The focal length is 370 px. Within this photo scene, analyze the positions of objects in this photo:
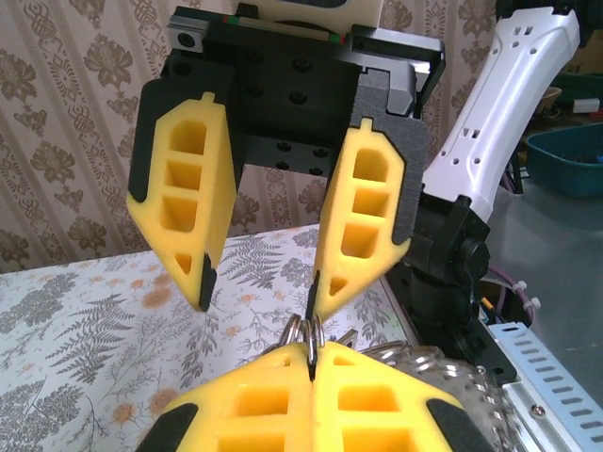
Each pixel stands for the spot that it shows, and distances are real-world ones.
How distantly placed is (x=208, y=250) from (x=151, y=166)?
30 millimetres

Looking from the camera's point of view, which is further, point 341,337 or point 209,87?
point 341,337

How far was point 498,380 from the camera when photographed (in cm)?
33.5

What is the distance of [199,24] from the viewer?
0.403 ft

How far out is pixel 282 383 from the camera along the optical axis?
0.071m

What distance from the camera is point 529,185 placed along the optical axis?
0.669m

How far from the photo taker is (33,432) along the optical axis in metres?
0.351

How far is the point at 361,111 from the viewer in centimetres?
11.5

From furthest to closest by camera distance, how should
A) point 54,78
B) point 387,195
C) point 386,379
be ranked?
point 54,78
point 387,195
point 386,379

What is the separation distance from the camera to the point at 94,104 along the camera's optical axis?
556mm

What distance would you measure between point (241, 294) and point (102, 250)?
35.0 centimetres

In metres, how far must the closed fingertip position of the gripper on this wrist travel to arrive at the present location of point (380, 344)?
0.317

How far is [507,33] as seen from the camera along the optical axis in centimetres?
34.3

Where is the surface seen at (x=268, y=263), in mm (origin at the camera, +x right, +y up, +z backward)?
(-55, -55, -551)

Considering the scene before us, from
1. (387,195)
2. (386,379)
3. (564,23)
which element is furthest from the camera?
(564,23)

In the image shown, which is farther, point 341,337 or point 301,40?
point 341,337

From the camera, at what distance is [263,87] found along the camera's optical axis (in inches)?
5.15

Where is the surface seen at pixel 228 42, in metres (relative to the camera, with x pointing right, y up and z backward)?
(-0.024, 0.059, -0.117)

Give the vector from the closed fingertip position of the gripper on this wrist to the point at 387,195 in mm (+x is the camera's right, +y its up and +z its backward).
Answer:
(24, 44, -19)

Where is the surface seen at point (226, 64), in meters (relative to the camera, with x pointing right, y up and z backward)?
(-0.027, 0.055, -0.124)

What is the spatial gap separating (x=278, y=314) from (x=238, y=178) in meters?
0.322

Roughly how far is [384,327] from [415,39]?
13.60 inches

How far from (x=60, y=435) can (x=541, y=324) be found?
19.65 inches

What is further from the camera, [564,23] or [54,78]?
[54,78]

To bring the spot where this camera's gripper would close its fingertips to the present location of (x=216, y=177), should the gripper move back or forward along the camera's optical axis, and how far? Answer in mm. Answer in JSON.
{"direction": "forward", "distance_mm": 19}

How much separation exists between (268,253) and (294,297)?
11.6 cm

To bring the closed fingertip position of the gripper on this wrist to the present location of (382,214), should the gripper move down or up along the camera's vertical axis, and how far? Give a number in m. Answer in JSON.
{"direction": "up", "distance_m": 0.038}
